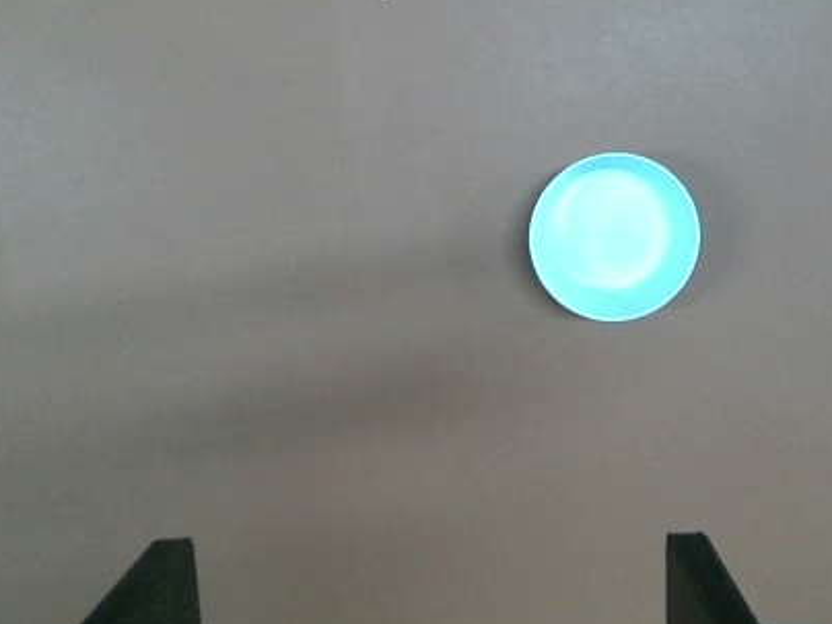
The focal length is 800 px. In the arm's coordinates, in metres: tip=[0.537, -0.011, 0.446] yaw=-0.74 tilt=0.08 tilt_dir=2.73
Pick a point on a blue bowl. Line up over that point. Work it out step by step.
Blue bowl: at (614, 223)
Going straight down, the gripper lands at: (511, 253)
Gap right in the picture ≈ 0.077 m
Gap up in the picture ≈ 0.022 m
Picture right, in the arm's axes = (cos(yaw), sin(yaw)) = (cos(-0.74), sin(-0.74)) = (0.738, -0.674)
Picture up, in the arm's axes = (-sin(yaw), cos(yaw)) = (0.674, 0.738)
Move = gap right · picture right + gap up · picture up = 0.077 · (0.738, -0.674) + 0.022 · (0.674, 0.738) = (0.072, -0.036) m
New position = tip + move = (0.537, -0.011) + (0.072, -0.036) = (0.609, -0.047) m
Length of the move = √(0.072² + (-0.036)²) = 0.080 m
Lined up before moving (within 0.02 m)? 0.080 ≥ 0.02, so no
